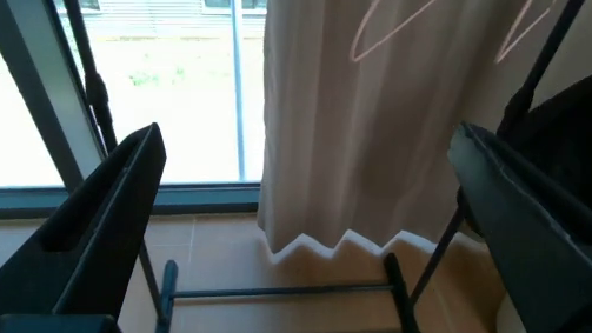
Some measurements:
Prompt: Would you say the spot at (343, 297) is behind the spot at (61, 39), depth-wise, from the camera's view?
a. Yes
b. No
Response: a

Prompt: From the spot at (514, 98), how far is the spot at (148, 82)?
a. 146.6 cm
b. 98.5 cm
c. 66.1 cm
d. 44.4 cm
Response: b

Prompt: Calculate the distance from the spot at (407, 313) to the spot at (361, 247).
a. 19.8 cm
b. 28.3 cm
Response: b

Prompt: Looking at this photo, what's the depth of the spot at (148, 82)?
a. 117.5 cm
b. 202.6 cm
Response: a

Prompt: Which of the two, the spot at (514, 98) or the spot at (361, 247), is further from the camera?
a. the spot at (361, 247)
b. the spot at (514, 98)
Response: a

Prompt: Depth estimate for the spot at (287, 201), please.
a. 878.0 cm
b. 120.0 cm
c. 452.2 cm
d. 232.9 cm
Response: b

Prompt: How far is the spot at (407, 313) from where the picture was taken?
a. 124.0 cm
b. 72.3 cm
Response: a

